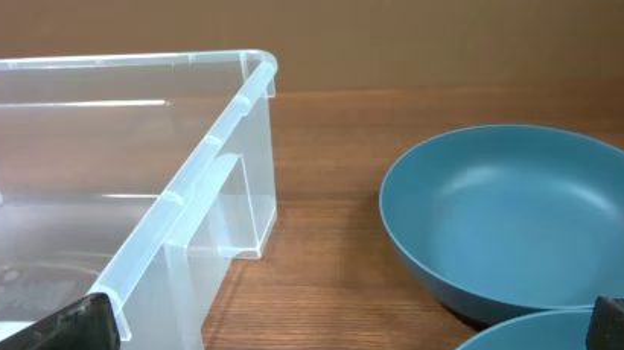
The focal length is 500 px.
<question>If this photo were rotated 90 degrees counterclockwise, would the container at (98, 186) end up nearer the top or bottom?</question>
<answer>Bottom</answer>
<question>Which edge of the photo, right or left, is the blue bowl at (538, 222) farther from?</question>
<answer>Left</answer>
